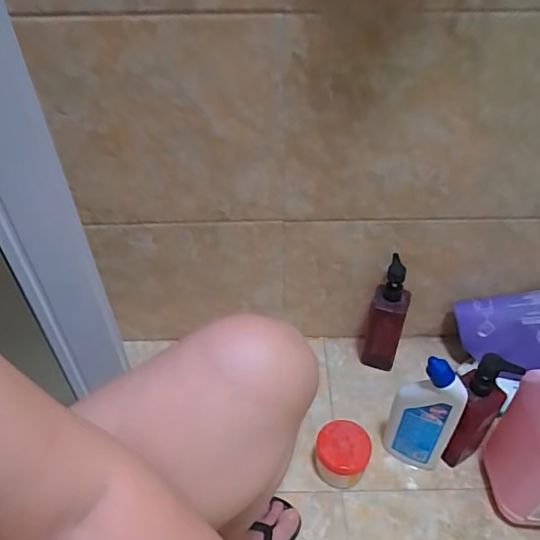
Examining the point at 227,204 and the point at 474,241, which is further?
the point at 474,241

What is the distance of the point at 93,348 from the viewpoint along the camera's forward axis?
0.492m

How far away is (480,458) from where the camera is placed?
650 millimetres

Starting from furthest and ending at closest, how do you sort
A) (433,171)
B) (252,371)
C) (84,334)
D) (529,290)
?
(529,290)
(433,171)
(84,334)
(252,371)

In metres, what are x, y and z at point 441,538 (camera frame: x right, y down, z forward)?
(0.220, 0.344, 0.601)

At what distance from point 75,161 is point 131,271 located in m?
0.177

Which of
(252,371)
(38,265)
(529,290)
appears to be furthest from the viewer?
(529,290)

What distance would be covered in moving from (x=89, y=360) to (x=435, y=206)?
44.8cm

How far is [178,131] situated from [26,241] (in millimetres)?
175

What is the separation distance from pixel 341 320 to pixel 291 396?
0.434m

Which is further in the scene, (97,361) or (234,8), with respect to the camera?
(97,361)

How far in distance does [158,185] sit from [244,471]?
1.090ft

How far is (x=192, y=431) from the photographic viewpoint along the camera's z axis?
32.1 cm

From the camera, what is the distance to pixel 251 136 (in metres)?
0.486

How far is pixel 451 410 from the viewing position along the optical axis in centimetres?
57.5

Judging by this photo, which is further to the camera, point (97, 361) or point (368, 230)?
point (368, 230)

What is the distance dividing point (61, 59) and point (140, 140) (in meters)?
0.101

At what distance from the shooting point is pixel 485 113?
1.703 ft

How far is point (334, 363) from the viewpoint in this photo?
2.452ft

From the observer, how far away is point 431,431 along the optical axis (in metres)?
0.611

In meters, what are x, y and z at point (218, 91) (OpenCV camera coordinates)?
(-0.046, -0.159, 0.427)

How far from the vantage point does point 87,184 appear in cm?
53.3

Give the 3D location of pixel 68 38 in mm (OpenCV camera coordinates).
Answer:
(-160, -183, 384)
